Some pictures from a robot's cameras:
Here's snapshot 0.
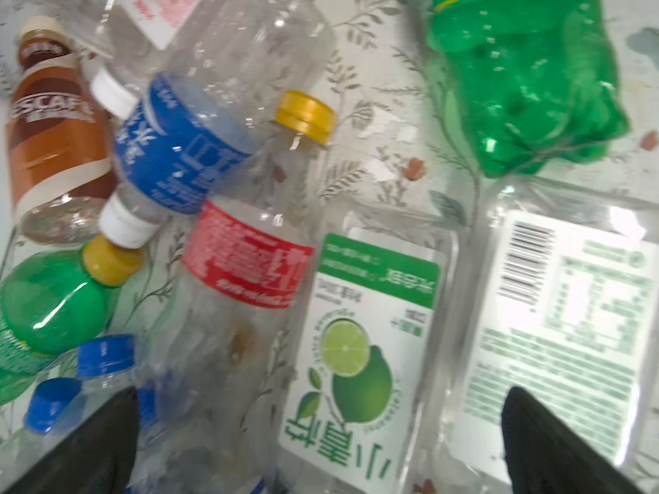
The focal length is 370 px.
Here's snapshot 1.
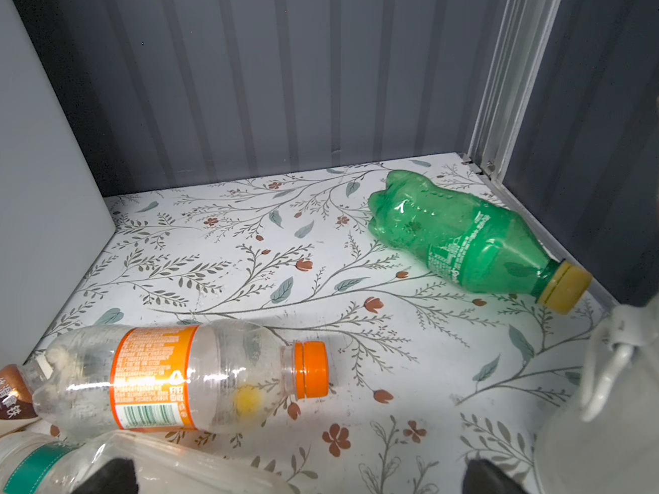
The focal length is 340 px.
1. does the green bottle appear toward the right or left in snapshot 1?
Right.
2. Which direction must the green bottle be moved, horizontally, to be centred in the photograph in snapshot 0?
Right.
